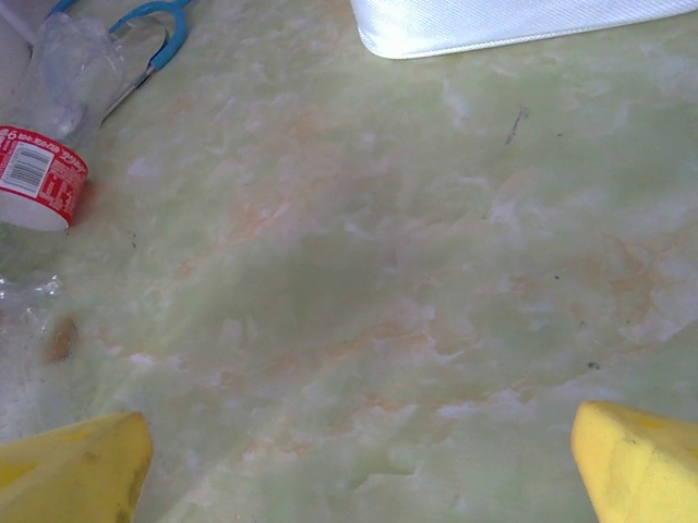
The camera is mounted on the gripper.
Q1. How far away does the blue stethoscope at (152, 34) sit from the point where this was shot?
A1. Looking through the camera, the blue stethoscope at (152, 34) is about 38.3 cm away.

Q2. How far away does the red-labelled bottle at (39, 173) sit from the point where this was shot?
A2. Looking through the camera, the red-labelled bottle at (39, 173) is about 27.4 cm away.

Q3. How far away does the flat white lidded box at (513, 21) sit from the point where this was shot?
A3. Looking through the camera, the flat white lidded box at (513, 21) is about 24.4 cm away.

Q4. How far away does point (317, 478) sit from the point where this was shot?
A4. Looking through the camera, point (317, 478) is about 19.1 cm away.

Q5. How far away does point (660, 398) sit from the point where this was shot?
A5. Looking through the camera, point (660, 398) is about 16.7 cm away.

